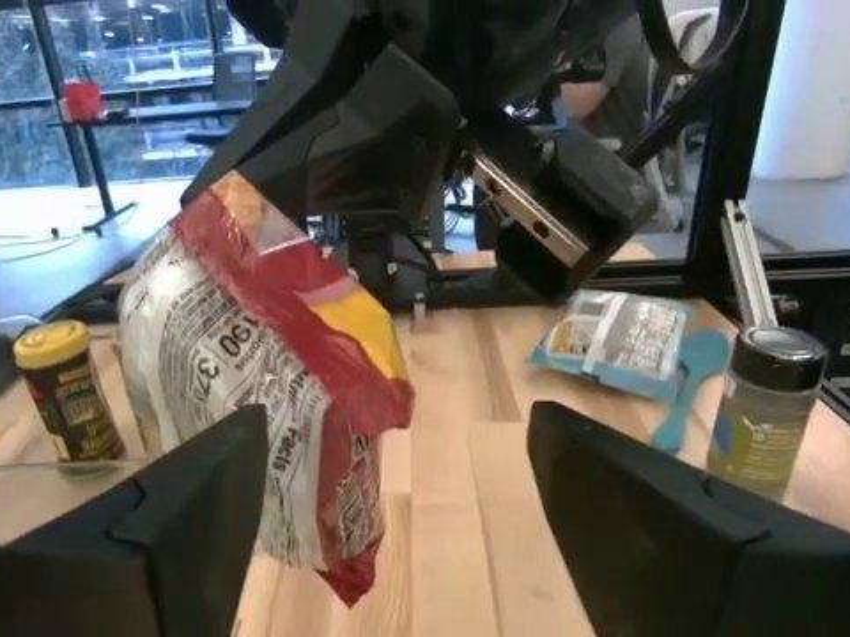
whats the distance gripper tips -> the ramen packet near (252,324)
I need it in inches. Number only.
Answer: 1.8
